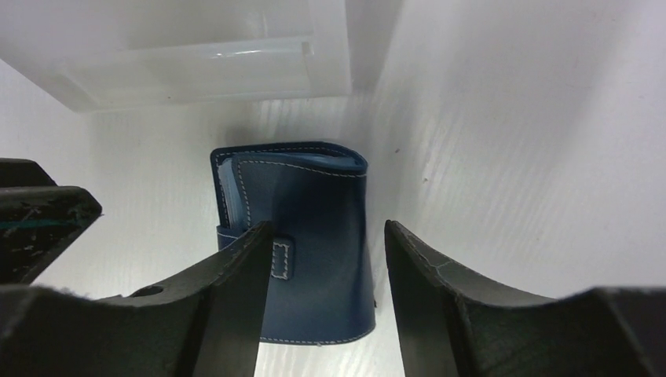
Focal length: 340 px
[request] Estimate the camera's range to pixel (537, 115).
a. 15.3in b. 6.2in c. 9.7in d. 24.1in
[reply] b
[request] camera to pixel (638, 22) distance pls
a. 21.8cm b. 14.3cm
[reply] b
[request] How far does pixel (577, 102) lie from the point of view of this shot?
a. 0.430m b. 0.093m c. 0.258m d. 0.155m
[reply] d
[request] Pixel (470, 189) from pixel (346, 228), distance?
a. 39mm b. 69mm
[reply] b
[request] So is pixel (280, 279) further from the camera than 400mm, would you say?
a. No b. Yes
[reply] a
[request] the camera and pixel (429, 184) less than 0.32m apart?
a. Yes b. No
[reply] a
